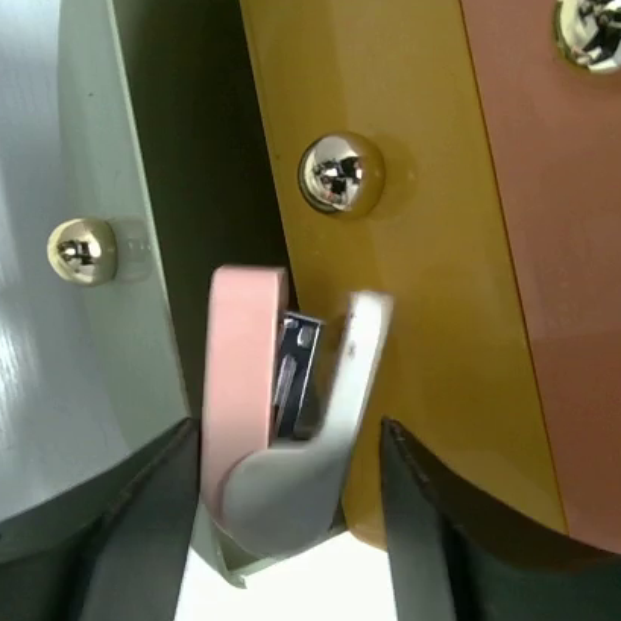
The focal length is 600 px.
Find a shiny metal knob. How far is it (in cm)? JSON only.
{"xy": [342, 167], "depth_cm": 15.2}
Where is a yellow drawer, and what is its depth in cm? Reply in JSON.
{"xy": [372, 66], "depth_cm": 15.3}
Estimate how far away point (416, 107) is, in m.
0.145
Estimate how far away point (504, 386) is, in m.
0.139
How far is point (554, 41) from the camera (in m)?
0.105
